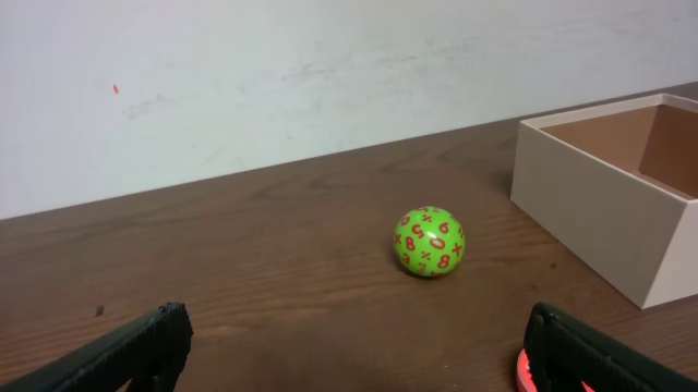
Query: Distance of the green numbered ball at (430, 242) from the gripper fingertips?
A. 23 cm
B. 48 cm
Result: A.
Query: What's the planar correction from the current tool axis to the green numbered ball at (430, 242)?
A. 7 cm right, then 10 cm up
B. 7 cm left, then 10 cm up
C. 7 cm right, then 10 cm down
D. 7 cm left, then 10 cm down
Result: C.
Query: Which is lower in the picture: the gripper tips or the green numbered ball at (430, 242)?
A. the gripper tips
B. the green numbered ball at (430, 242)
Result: A.
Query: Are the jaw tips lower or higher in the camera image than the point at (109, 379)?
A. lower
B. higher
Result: B.
